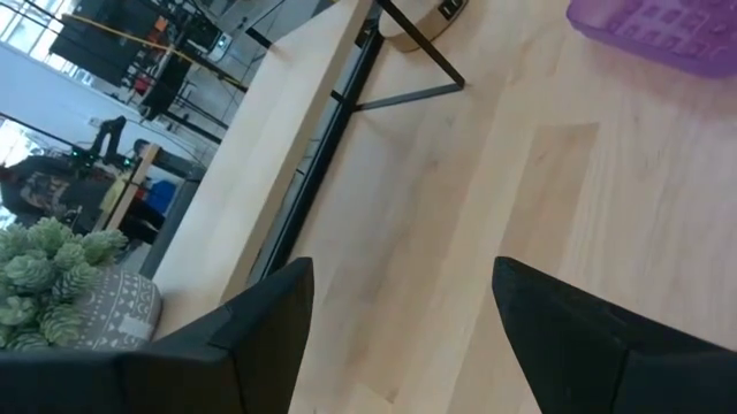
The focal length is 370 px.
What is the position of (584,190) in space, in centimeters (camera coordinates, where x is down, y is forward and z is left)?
(-1.4, 25.5, -14.7)

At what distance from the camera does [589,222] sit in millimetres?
244

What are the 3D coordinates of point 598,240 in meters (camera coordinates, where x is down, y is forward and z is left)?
(0.019, 0.235, -0.144)

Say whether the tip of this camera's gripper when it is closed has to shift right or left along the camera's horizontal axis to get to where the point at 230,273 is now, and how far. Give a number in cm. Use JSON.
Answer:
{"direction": "left", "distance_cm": 10.8}

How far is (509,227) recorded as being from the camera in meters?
0.285

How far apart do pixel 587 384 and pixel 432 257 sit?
260mm

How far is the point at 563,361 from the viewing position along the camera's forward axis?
0.245 feet

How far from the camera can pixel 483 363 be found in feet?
0.832

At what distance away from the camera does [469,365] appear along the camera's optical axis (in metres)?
0.260

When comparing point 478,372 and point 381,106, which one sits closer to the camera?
point 478,372

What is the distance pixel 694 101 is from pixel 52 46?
2996 millimetres

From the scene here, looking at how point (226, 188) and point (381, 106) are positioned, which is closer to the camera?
point (226, 188)

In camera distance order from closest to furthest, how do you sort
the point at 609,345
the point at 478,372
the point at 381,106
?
1. the point at 609,345
2. the point at 478,372
3. the point at 381,106

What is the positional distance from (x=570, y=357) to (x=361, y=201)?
1.228 ft

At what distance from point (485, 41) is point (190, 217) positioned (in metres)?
0.371

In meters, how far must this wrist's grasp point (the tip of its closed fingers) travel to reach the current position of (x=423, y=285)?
0.218

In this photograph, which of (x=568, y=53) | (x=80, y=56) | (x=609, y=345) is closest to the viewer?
(x=609, y=345)

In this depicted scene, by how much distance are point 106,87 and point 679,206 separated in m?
2.981

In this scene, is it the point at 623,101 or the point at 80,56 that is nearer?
the point at 623,101

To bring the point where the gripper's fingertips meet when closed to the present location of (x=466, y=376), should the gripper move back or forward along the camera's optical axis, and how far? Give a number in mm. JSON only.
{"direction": "forward", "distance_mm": 148}

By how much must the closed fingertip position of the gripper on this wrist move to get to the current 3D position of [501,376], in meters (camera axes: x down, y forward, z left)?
(0.089, 0.132, -0.075)

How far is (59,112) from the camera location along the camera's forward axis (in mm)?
2394

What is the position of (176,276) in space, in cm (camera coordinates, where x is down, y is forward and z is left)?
(6.1, 34.2, 18.0)

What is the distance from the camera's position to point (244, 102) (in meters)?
0.450

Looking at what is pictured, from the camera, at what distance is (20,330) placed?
9.70 inches

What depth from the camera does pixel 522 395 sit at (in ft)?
0.747

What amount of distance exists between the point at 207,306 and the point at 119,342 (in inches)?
3.81
